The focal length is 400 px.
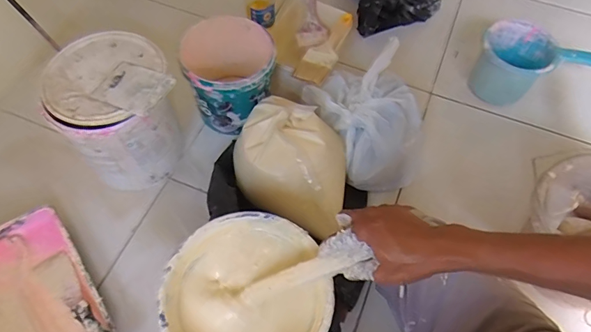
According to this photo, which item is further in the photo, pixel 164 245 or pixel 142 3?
pixel 142 3

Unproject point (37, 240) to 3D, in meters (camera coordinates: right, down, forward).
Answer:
(-0.421, 0.122, 0.661)

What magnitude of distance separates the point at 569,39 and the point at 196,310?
1160mm

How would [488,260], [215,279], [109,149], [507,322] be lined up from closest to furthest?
[488,260] < [507,322] < [215,279] < [109,149]

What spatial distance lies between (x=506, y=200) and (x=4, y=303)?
34.25 inches

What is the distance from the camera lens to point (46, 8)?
38.18 inches

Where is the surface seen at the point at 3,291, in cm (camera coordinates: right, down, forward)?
(-45.4, 19.6, 62.9)

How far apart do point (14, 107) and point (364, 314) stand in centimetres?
79.4

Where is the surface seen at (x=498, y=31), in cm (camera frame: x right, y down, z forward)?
(42.0, -27.7, 83.7)

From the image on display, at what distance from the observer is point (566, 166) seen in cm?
62.5

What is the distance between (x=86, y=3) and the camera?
3.262 ft

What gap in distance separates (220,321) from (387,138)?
396 mm

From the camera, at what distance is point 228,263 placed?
53.2 cm

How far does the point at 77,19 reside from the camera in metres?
1.000

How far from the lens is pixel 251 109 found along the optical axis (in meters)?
0.742

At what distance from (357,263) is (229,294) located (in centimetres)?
17.4

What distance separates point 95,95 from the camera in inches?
23.18

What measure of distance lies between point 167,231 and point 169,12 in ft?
1.794

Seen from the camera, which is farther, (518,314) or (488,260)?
(518,314)

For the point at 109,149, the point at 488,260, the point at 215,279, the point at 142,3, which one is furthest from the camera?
the point at 142,3

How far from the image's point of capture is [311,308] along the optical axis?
497mm

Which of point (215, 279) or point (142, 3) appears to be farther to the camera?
point (142, 3)

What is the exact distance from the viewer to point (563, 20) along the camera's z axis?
105.3 cm
